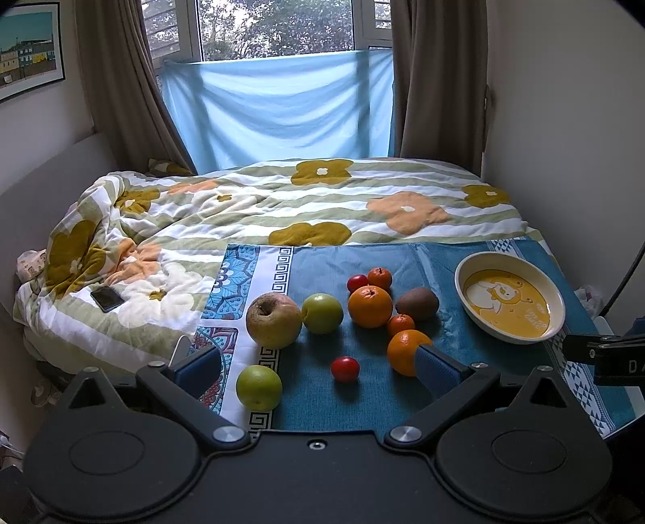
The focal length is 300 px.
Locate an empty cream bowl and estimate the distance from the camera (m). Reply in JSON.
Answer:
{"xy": [476, 266], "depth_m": 0.470}

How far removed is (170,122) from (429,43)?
1.47 metres

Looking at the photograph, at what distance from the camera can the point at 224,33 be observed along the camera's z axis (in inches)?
46.63

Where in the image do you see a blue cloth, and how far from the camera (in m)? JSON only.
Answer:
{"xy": [363, 403], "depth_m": 0.326}

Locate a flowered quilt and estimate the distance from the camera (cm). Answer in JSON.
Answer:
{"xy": [282, 210], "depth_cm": 109.5}

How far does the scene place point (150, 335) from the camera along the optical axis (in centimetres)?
65.3

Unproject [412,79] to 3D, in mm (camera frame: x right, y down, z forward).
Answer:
(476, -1013, 1223)

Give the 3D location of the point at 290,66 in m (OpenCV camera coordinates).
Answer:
(-0.150, -1.160, 1.336)

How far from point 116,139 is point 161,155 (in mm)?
320

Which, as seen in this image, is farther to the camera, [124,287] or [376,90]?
[376,90]

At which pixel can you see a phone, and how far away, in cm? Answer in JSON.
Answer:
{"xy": [107, 299], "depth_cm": 75.7}

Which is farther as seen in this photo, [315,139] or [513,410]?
[315,139]

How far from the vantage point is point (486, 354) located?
13.98 inches

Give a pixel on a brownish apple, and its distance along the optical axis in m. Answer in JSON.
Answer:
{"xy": [273, 321], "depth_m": 0.358}

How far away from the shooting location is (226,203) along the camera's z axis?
1125mm

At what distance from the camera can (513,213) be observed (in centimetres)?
92.9

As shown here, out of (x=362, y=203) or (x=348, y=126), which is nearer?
(x=362, y=203)

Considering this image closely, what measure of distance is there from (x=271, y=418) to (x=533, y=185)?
1363 millimetres

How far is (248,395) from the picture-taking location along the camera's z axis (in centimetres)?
30.0

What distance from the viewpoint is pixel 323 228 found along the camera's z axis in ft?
3.13

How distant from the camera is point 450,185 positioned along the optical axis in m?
1.18

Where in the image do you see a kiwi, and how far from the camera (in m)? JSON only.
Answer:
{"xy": [417, 303], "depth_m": 0.400}

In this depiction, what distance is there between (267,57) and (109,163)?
1073 mm
